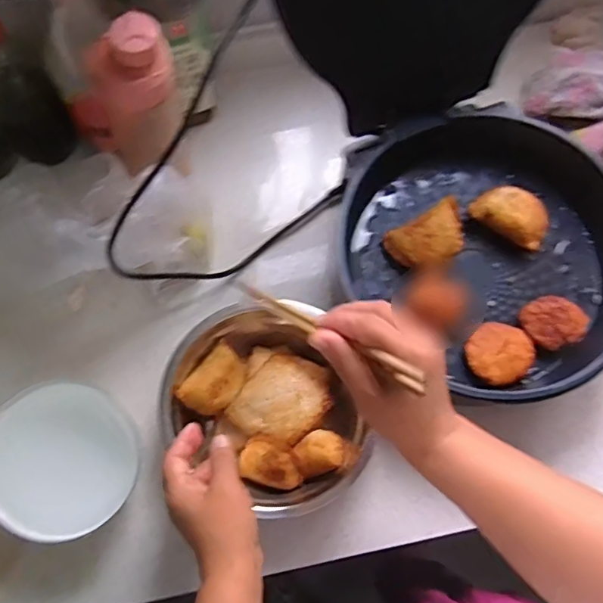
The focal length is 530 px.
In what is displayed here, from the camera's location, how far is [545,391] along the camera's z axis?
0.533 m

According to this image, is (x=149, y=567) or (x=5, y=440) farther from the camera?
(x=149, y=567)

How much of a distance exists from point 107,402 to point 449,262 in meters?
0.390

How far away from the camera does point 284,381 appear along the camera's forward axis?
21.90 inches

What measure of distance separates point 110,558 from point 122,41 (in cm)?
49.1

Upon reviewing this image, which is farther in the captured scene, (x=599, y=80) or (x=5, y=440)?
(x=599, y=80)

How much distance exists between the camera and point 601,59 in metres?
0.732

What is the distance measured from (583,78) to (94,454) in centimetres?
69.2

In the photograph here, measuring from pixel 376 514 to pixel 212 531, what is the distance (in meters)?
0.236

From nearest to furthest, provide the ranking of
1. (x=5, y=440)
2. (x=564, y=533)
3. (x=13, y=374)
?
(x=564, y=533), (x=5, y=440), (x=13, y=374)

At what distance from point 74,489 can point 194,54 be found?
0.471m

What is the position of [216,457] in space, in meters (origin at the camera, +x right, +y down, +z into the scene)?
(-0.070, 0.129, 0.416)

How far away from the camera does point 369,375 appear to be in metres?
0.381

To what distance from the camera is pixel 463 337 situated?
0.584 metres

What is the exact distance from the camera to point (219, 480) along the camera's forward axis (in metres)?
0.397

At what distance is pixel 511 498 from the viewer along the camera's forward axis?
360 millimetres

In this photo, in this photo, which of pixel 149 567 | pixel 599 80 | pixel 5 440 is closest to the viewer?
pixel 5 440

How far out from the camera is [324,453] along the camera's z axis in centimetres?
51.5

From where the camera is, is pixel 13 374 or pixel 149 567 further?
pixel 13 374

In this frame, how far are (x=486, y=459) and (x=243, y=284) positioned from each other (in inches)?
13.82

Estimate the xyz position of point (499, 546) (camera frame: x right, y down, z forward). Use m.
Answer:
(0.141, 0.178, 0.375)

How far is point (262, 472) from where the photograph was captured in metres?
0.513

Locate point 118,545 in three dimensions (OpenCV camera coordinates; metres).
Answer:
(-0.195, 0.260, 0.513)
